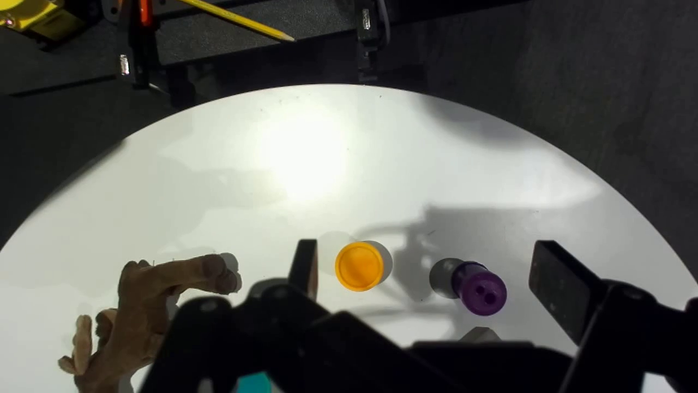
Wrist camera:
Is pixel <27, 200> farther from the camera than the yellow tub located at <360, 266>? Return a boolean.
True

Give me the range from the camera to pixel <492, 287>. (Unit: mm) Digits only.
400

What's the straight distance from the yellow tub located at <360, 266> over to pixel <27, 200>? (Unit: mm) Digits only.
403

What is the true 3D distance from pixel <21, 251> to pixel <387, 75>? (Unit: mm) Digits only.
969

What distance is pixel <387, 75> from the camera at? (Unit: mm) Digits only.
1187

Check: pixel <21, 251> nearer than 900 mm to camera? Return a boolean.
True

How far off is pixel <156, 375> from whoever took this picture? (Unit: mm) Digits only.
84

